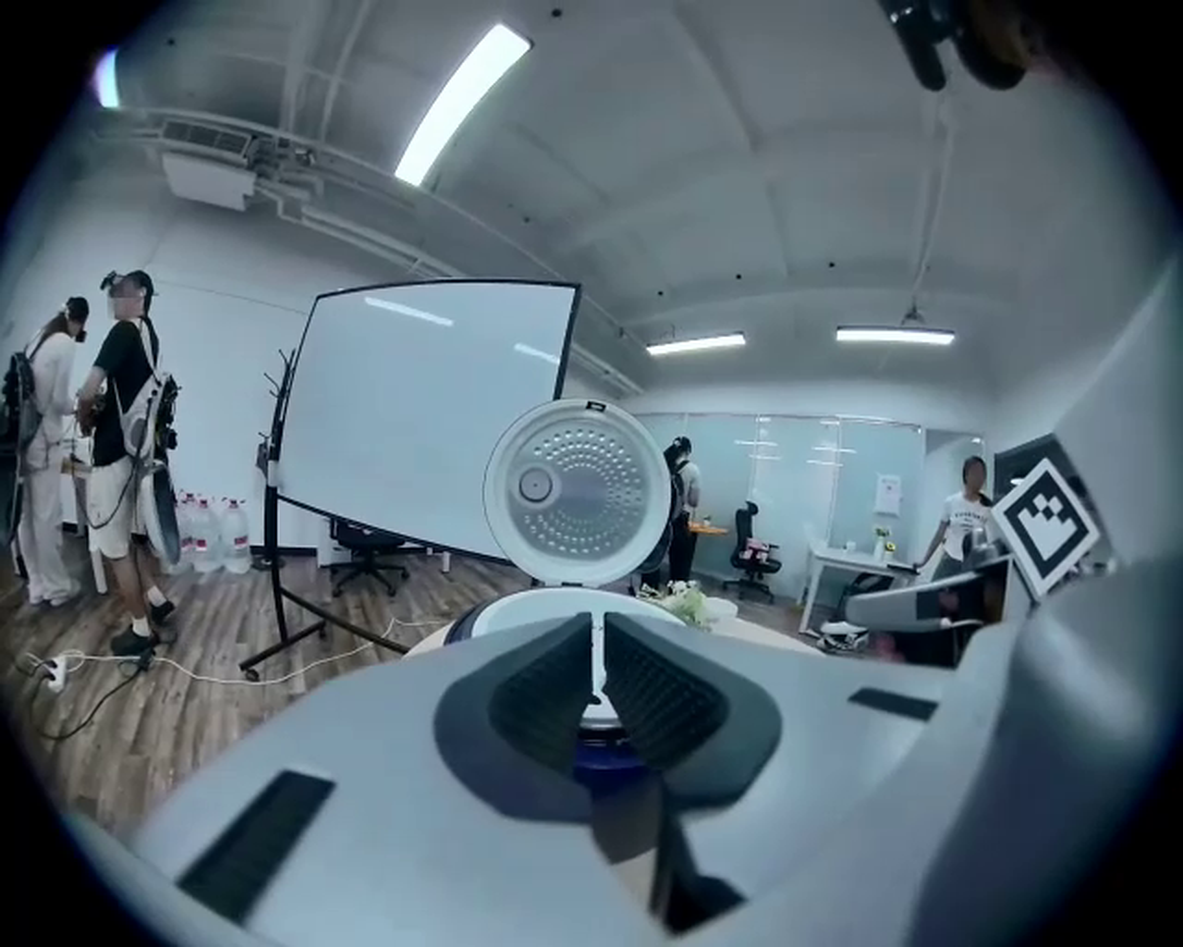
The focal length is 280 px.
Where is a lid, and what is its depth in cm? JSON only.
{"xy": [577, 492], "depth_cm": 39.3}
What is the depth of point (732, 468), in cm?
365.7
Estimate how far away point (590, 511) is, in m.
0.397
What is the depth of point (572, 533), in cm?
38.9
